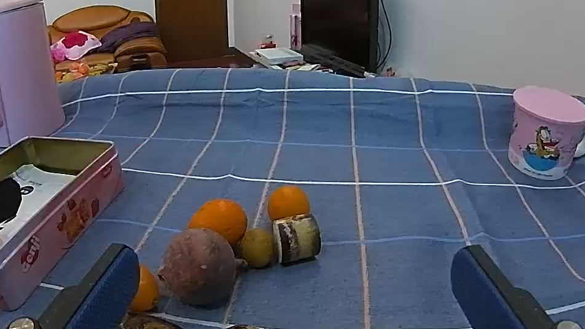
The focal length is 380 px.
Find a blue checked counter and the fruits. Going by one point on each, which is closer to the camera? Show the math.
Blue checked counter: at (413, 207), depth: about 32.7 cm
Fruits: at (223, 238), depth: about 23.7 cm
Depths: 23.7 < 32.7
Answer: fruits
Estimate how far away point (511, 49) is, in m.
1.113
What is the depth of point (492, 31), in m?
1.178
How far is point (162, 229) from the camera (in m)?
0.302
